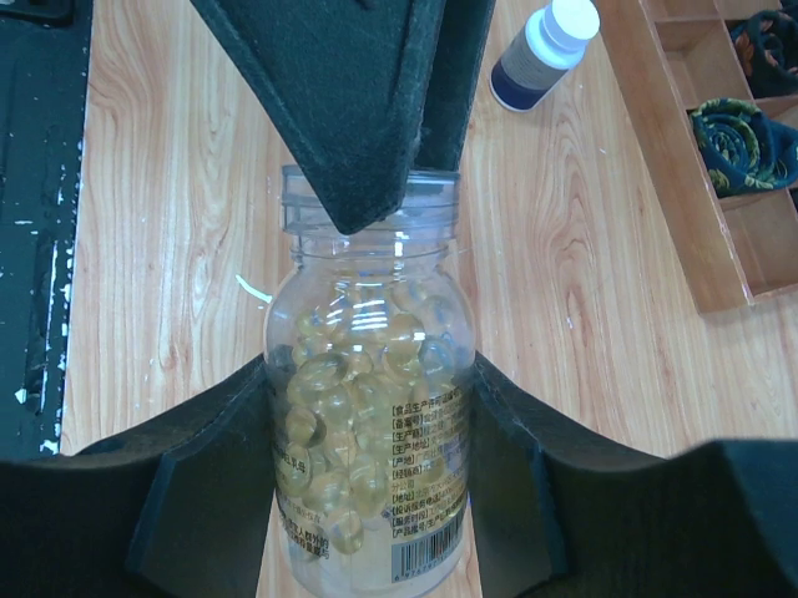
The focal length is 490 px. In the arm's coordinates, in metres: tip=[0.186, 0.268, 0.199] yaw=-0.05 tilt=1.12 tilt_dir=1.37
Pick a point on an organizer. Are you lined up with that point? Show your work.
Organizer: at (663, 84)
Spot straight below the gripper: (374, 359)
Offset right in the picture ≈ 0.288 m
Offset up in the picture ≈ 0.256 m
Picture right, in the arm's axes = (cos(yaw), sin(yaw)) = (cos(-0.05), sin(-0.05)) = (0.999, -0.050)
Picture up, in the arm's axes = (-sin(yaw), cos(yaw)) = (0.050, 0.999)
Move = offset right × picture right + offset up × picture up = 0.288 × (0.999, -0.050) + 0.256 × (0.050, 0.999) = (0.301, 0.241) m
Target = tip + move = (0.186, 0.268) + (0.301, 0.241) = (0.487, 0.509) m
Distance to move = √(0.301² + 0.241²) = 0.386 m
Lined up (within 0.02 m)? 0.386 ≥ 0.02, so no
